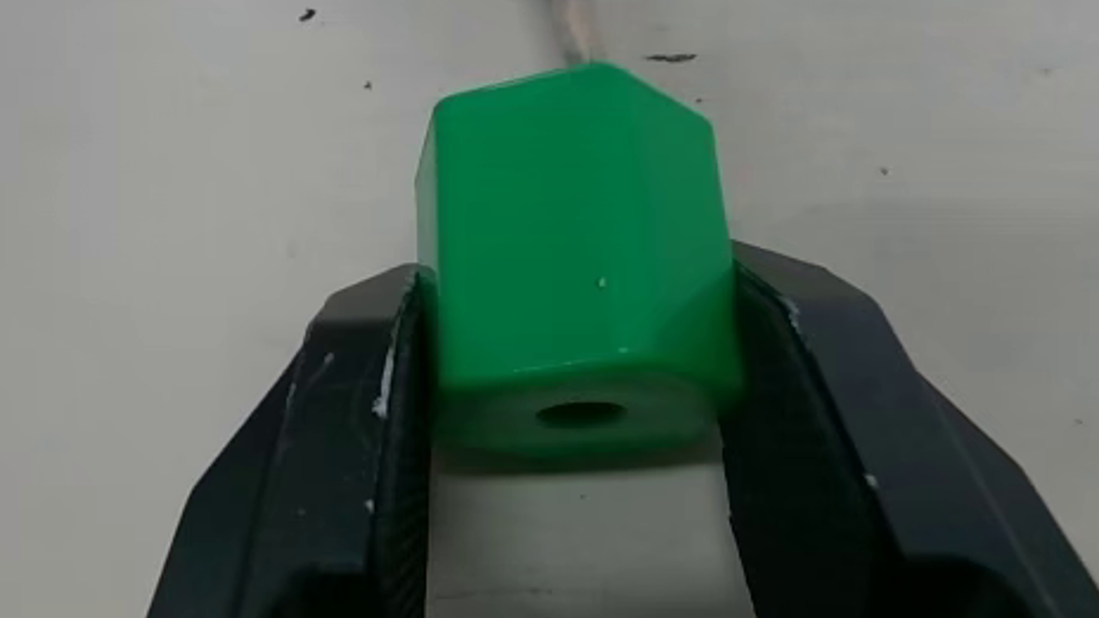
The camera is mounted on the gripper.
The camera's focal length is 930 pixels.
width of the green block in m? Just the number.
0.028
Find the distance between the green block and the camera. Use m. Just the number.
0.079
